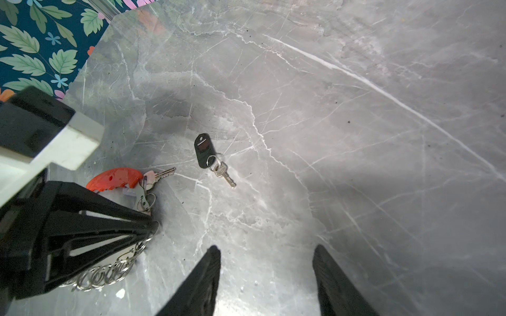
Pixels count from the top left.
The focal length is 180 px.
Depth-wise, along the approach, the black key tag lies in front of the fingers by 5 inches.
